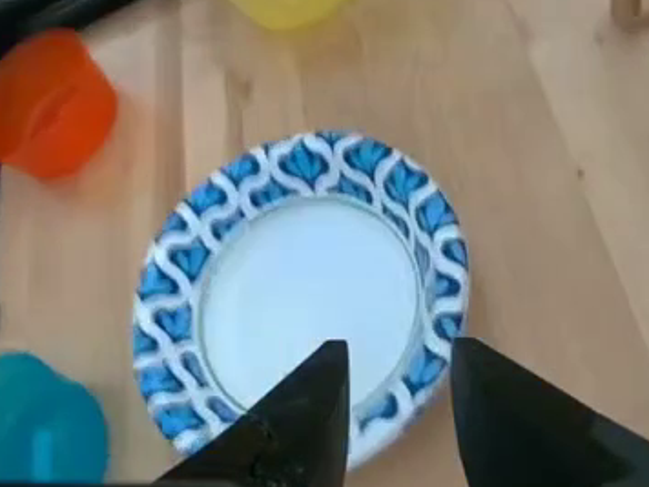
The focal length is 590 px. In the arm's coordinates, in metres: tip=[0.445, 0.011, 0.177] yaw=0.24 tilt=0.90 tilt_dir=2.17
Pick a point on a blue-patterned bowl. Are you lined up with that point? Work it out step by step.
Blue-patterned bowl: pixel (327, 166)
Where the gripper would land, going straight down: (530, 469)
Gap right in the picture ≈ -0.083 m
Gap up in the picture ≈ 0.160 m
Picture right, in the arm's axes = (cos(yaw), sin(yaw)) = (cos(0.24), sin(0.24)) = (0.971, 0.238)
Picture up, in the arm's axes = (-sin(yaw), cos(yaw)) = (-0.238, 0.971)
Move = gap right × picture right + gap up × picture up = -0.083 × (0.971, 0.238) + 0.160 × (-0.238, 0.971) = (-0.119, 0.136) m
Goal = tip + move = (0.445, 0.011) + (-0.119, 0.136) = (0.326, 0.147) m
Distance to move = √((-0.119)² + 0.136²) = 0.181 m
Lined up (within 0.02 m)? 0.181 ≥ 0.02, so no
